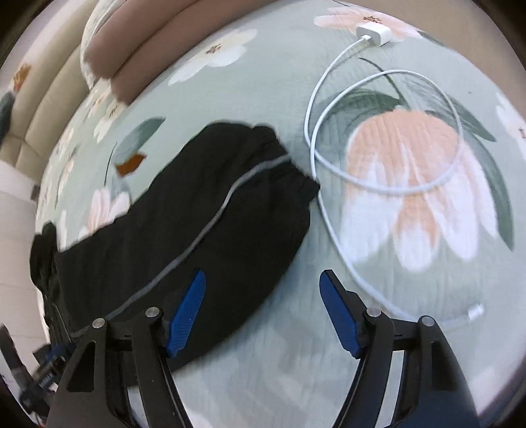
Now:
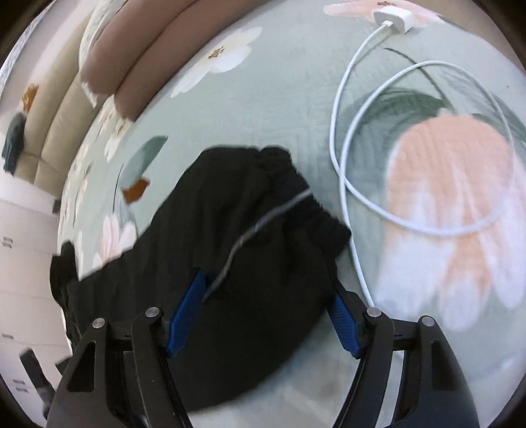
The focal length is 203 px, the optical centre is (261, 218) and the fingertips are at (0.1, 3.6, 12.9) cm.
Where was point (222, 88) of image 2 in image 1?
[218, 80]
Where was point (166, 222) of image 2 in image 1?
[167, 184]
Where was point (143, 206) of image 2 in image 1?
[138, 176]
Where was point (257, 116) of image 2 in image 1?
[248, 104]
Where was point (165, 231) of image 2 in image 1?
[165, 191]
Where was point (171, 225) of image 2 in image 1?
[171, 185]
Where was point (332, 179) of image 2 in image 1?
[305, 151]
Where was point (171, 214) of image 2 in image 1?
[172, 176]
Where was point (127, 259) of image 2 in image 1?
[122, 222]
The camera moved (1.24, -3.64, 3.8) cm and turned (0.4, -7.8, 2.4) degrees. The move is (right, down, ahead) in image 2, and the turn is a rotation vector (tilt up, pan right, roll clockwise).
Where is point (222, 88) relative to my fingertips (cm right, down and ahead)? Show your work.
Same point in image 1: (218, 80)
Lens distortion: too large to triangulate
Depth: about 23.2 cm
Right of the camera: about -5.3 cm
Down from the camera: about -17.7 cm
From the fingertips = (right, down, depth) - fingertips = (-5.3, -17.7, 23.2) - (0.1, 3.6, 12.9) = (-5.4, -21.3, 10.3) cm
Is that point where the fingertips would close? no
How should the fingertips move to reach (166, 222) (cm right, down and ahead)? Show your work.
Same point in image 1: (167, 184)
Lens distortion: too large to triangulate
Depth: about 15.3 cm
Right of the camera: about -7.7 cm
Down from the camera: about 0.4 cm
From the fingertips = (right, down, depth) - fingertips = (-7.7, 0.4, 15.3) - (0.1, 3.6, 12.9) = (-7.8, -3.2, 2.4) cm
Is that point where the fingertips would close? no
